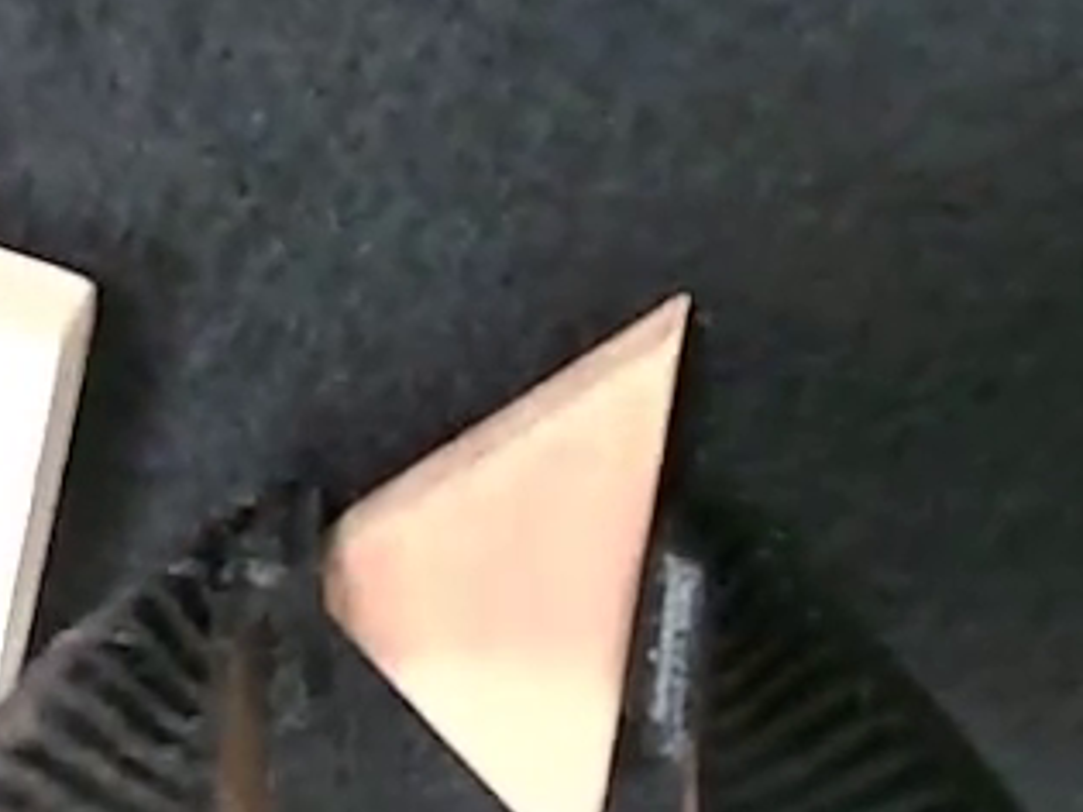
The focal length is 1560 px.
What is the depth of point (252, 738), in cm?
10.5
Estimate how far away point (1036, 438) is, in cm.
12.0
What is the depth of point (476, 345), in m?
0.117
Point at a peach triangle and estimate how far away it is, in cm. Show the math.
Position in the image: (527, 600)
Opposite edges: (328, 537), (636, 590)
Apparent size = sqrt((636 - 328)^2 + (590 - 537)^2) = 313 px
Actual size: about 2.4 cm
Distance from the camera = focal length * actual size / apparent size = 1560 * 2.4 / 313 = 12.0 cm
